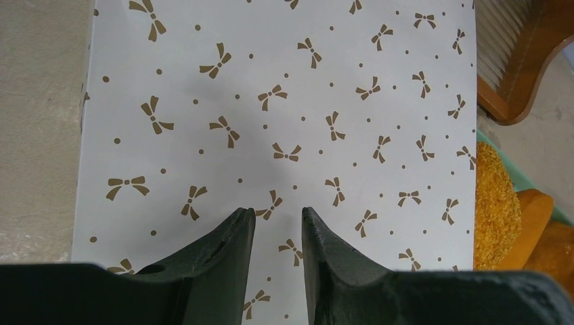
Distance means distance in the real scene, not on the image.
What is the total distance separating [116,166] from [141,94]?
0.114ft

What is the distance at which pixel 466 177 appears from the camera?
0.668 ft

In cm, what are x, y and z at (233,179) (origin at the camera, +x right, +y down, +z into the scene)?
(-3.1, 0.8, 15.8)

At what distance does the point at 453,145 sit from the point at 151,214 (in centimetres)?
19.6

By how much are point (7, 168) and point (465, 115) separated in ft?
0.992

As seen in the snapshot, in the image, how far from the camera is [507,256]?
31.9 cm

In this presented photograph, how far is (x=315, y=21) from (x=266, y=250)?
0.134m

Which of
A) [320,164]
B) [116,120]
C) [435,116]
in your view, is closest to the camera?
[116,120]

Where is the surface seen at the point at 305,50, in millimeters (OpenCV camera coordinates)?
(8, -67, 169)

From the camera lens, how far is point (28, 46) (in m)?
0.175

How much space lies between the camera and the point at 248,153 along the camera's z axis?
0.527 ft

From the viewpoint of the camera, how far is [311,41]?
169 millimetres

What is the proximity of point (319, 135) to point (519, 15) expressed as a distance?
1.214ft

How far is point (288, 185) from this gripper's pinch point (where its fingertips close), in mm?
25

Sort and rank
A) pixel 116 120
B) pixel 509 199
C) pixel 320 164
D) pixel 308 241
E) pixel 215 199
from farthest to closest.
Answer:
pixel 509 199 → pixel 320 164 → pixel 215 199 → pixel 116 120 → pixel 308 241

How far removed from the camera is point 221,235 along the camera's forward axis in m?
0.101

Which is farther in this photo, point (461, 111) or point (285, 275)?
point (461, 111)

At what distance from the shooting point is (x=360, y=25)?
0.180m

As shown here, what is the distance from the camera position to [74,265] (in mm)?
34

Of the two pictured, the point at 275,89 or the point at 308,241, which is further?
the point at 275,89

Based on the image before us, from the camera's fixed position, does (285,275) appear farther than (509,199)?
No

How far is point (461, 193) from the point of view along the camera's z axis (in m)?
0.202

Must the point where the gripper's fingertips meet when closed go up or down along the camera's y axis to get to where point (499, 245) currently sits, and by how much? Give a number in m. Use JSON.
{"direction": "down", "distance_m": 0.046}

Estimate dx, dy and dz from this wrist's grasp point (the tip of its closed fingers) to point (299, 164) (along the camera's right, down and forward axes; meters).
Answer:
(0.012, -0.024, 0.023)

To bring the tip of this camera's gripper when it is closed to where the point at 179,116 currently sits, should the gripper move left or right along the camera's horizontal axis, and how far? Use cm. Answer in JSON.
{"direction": "left", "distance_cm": 4.8}

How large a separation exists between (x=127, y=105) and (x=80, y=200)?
0.046 m

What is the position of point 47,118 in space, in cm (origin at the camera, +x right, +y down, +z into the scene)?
(-15.4, -3.0, 18.3)
